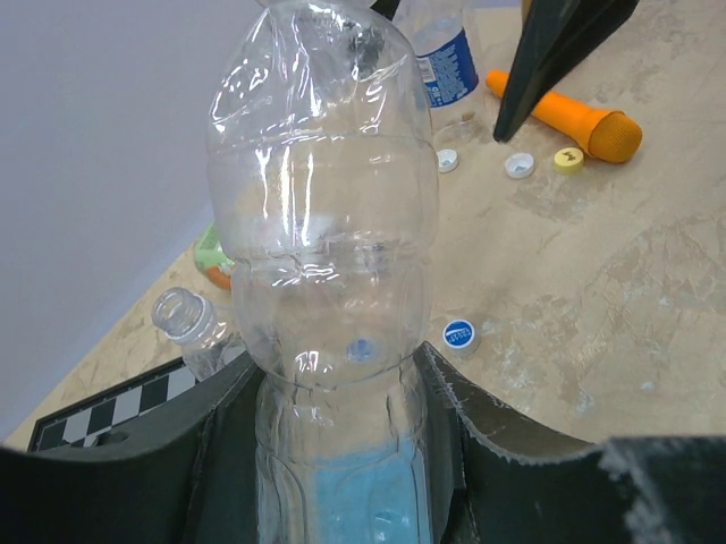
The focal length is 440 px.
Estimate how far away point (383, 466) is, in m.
0.097
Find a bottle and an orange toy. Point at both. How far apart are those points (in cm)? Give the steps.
Bottle: at (208, 339), depth ≈ 26.8 cm
Orange toy: at (606, 133), depth ≈ 43.2 cm
Difference across the image ≈ 37.6 cm
Depth difference = 43.2 - 26.8 = 16.4 cm
Straight-line distance = √(difference across the image² + depth difference²) = √(37.6² + 16.4²) = 41.0 cm
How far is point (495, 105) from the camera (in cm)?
57.9
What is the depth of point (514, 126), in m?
0.207
